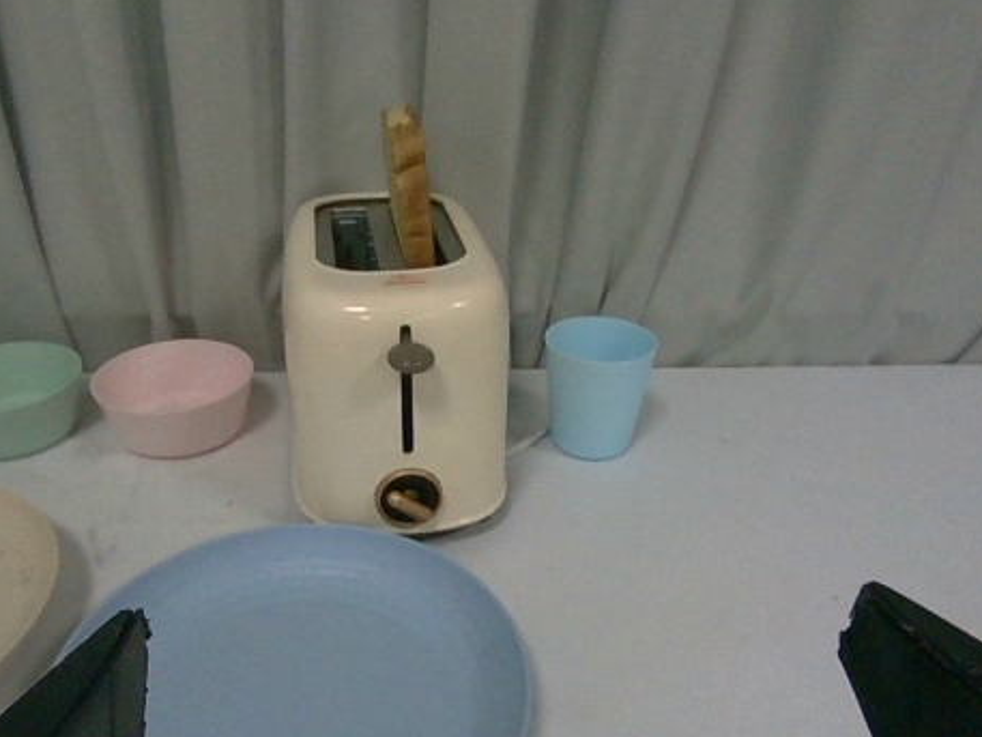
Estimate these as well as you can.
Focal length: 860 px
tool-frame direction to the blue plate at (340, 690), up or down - down
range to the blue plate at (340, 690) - 42.7 cm
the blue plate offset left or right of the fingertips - 3.4 cm to the left
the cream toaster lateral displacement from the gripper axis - 0.6 cm to the left
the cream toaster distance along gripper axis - 33.7 cm
